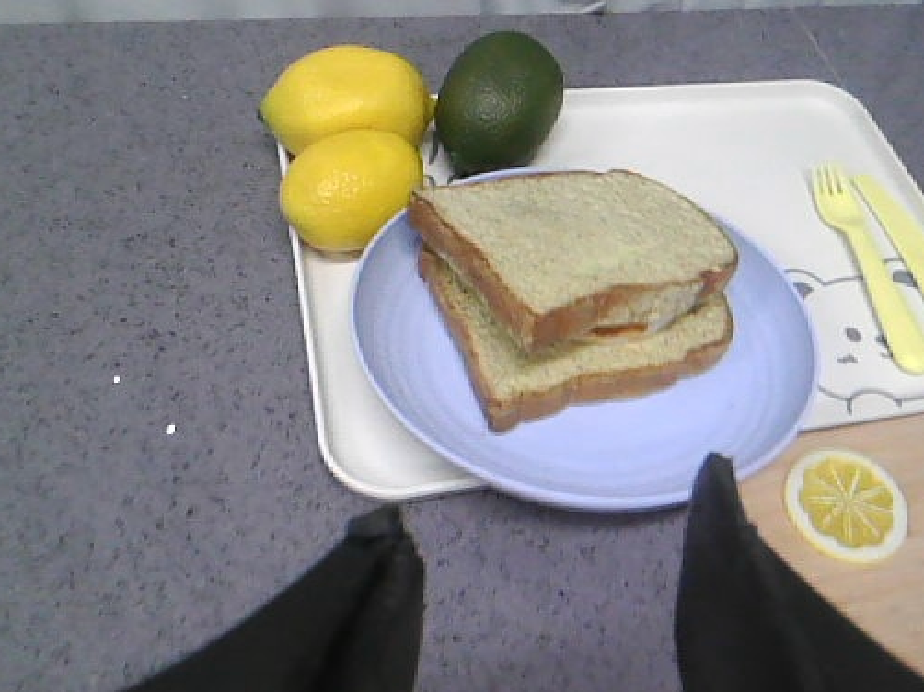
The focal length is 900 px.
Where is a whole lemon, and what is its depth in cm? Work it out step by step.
Position in the image: (354, 179)
Edges: (298, 230), (398, 135)
Size in pixels = √((398 - 298)² + (230 - 135)²) = 138 px
Physical size ≈ 7.0 cm
Distance from the camera = focal length × physical size / size in pixels = 900 × 7.0 / 138 = 45.7 cm
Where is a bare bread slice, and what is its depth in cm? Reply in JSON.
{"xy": [575, 254], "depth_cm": 40.4}
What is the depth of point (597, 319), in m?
0.390
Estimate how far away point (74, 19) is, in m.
0.556
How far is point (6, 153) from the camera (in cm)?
48.6
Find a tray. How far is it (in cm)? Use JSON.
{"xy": [739, 148], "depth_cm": 58.1}
